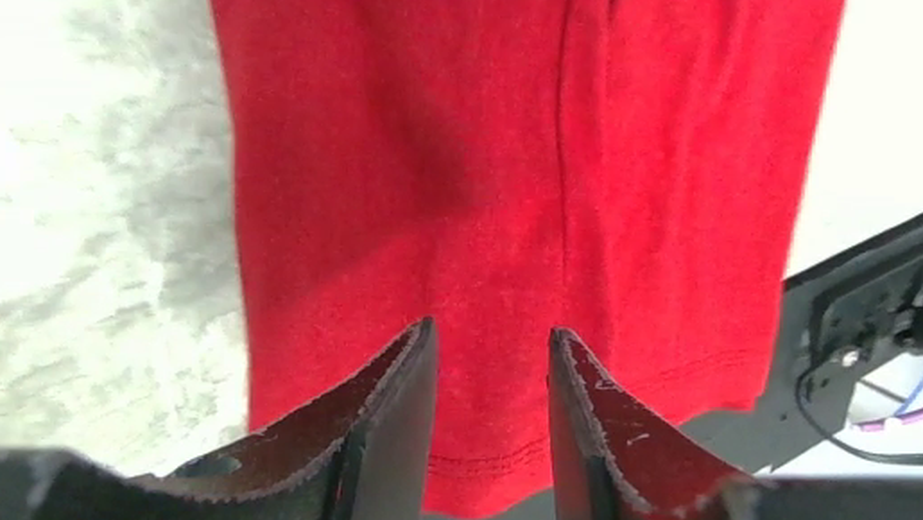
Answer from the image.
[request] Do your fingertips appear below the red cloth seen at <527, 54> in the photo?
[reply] yes
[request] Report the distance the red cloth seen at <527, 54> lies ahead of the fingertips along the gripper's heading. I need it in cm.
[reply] 9.7 cm
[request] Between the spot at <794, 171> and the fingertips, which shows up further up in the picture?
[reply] the spot at <794, 171>
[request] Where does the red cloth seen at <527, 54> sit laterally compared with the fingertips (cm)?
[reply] 0.7 cm right
